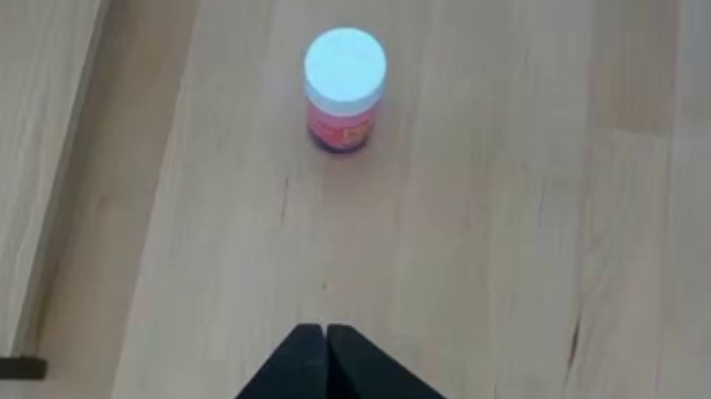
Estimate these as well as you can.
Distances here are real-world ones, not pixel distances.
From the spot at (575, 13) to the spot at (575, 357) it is 20 centimeters.
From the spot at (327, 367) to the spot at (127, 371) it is 30 centimeters.
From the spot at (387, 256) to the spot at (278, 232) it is 6 centimeters.
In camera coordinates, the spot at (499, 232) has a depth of 38 centimeters.
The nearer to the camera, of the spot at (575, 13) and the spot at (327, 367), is the spot at (327, 367).
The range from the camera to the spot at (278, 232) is 37 centimeters.
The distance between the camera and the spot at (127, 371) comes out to 35 centimeters.
